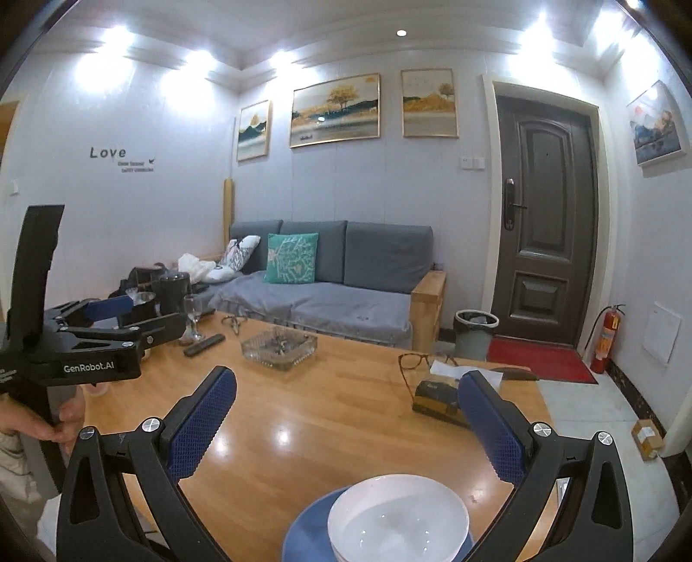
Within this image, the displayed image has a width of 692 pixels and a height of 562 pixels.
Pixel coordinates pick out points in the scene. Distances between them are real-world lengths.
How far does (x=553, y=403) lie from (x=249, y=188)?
9.563ft

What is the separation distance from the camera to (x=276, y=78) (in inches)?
75.44

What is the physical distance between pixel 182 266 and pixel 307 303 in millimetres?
1170

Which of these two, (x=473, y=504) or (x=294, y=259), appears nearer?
(x=473, y=504)

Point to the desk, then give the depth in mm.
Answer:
(329, 415), 467 mm

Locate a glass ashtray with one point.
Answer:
[279,348]

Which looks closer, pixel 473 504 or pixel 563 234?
pixel 473 504

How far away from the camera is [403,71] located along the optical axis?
1.474m

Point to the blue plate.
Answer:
(307, 534)

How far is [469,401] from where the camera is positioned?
94 millimetres

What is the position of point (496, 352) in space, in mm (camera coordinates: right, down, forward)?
(1077, 415, 1650)

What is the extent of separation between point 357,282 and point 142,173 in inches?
75.86

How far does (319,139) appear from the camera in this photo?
190.2 cm

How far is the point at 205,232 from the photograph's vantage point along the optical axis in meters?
2.212

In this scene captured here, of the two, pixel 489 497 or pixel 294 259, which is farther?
pixel 294 259

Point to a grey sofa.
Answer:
(346,285)

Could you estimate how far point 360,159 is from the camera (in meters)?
1.826

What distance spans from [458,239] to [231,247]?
6.040ft

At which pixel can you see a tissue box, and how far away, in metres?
[437,396], 0.437 metres

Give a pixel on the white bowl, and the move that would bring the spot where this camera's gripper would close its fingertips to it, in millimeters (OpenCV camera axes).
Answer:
(398, 519), offset (52, 186, 60)

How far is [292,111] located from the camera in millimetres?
1930

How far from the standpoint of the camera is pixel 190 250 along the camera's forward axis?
6.821 feet

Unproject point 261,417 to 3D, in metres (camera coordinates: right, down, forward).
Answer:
(-0.157, 0.231, 0.444)
